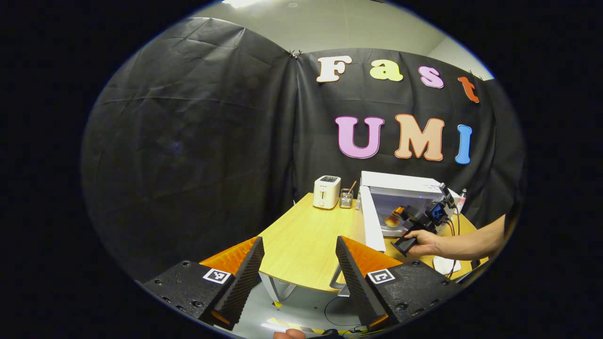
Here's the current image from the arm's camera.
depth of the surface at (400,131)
Around 0.732 m.
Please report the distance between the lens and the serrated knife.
There isn't a serrated knife in this view.
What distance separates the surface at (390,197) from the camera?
About 0.490 m.
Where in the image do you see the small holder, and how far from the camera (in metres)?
(346,197), 0.779 m
